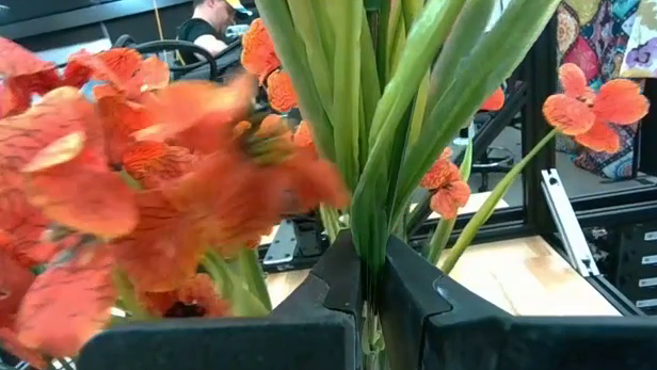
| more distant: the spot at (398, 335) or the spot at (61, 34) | the spot at (61, 34) |
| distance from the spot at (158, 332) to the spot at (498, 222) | 613 millimeters |
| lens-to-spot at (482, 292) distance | 436 millimeters |
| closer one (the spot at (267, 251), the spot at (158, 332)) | the spot at (158, 332) |
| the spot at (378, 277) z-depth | 88 millimeters |
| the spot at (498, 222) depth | 567 millimeters |
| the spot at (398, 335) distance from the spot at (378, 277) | 17 millimeters |
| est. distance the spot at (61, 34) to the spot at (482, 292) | 5565 millimeters |
